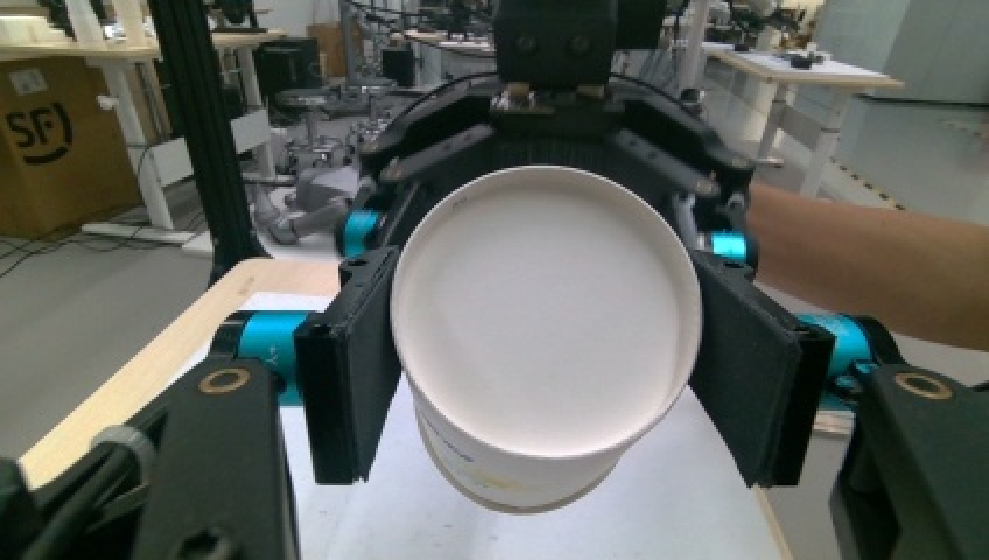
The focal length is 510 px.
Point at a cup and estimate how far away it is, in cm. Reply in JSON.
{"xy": [549, 316], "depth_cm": 8.3}
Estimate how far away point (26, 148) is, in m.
1.827
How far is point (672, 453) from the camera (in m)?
0.411
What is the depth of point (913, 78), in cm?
432.1
